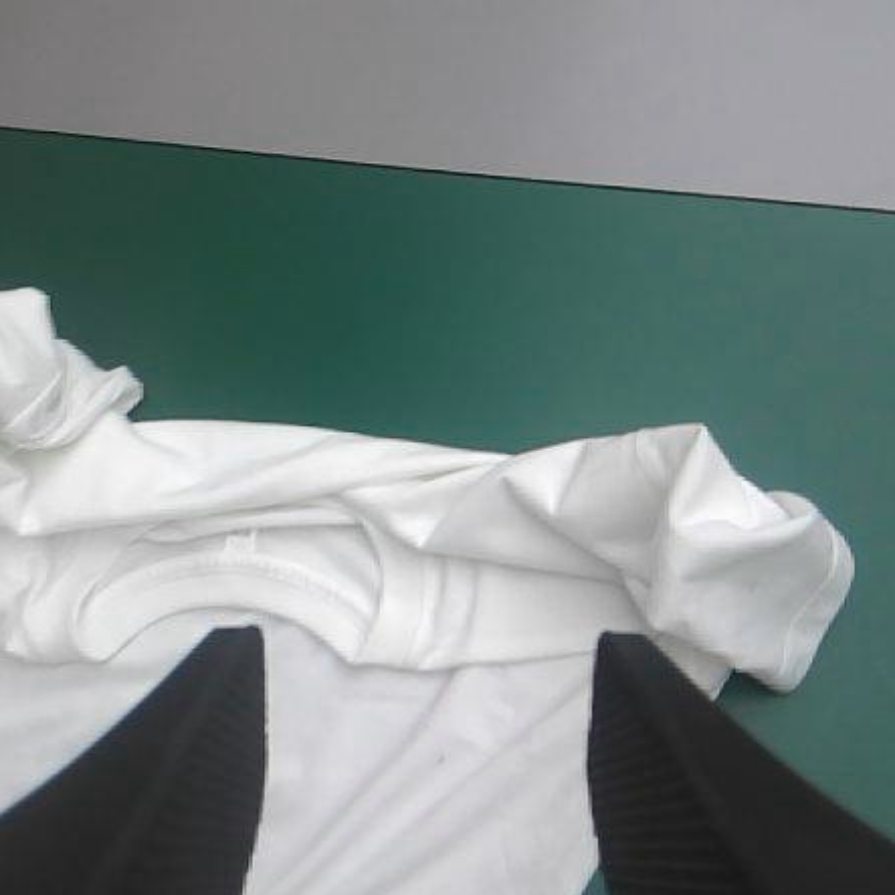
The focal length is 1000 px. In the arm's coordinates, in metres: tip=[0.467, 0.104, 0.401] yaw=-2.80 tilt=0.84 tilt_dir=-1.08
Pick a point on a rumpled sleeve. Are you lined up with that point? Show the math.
Rumpled sleeve: pixel (722, 548)
Going straight down, the gripper lands at: (539, 872)
Gap right in the picture: about 0.074 m
Gap up in the picture: about 0.102 m
Picture right, in the arm's axes = (cos(yaw), sin(yaw)) = (cos(-2.80), sin(-2.80)) = (-0.942, -0.335)
Picture up, in the arm's axes = (-sin(yaw), cos(yaw)) = (0.335, -0.942)
Move = gap right * picture right + gap up * picture up = 0.074 * (-0.942, -0.335) + 0.102 * (0.335, -0.942) = (-0.036, -0.121) m
New position = tip + move = (0.467, 0.104) + (-0.036, -0.121) = (0.431, -0.017) m
Length of the move = sqrt((-0.036)^2 + (-0.121)^2) = 0.126 m
Lined up (within 0.02 m)? 0.126 >= 0.02, so no
